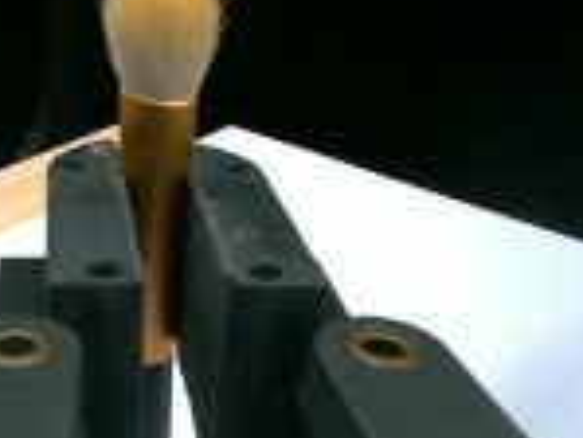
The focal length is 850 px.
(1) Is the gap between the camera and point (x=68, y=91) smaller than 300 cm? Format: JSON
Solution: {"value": true}
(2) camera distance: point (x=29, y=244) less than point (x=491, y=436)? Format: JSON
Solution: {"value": false}
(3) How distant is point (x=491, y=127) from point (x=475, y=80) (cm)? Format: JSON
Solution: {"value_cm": 6.6}
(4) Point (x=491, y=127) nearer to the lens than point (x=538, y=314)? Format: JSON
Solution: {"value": false}
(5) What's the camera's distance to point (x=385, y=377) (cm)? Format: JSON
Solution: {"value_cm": 6.3}
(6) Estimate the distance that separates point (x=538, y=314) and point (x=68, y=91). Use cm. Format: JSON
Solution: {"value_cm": 116.8}
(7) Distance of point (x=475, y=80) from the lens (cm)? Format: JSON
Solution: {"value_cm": 121.2}
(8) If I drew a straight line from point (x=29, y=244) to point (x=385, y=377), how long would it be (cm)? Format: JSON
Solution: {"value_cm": 42.2}
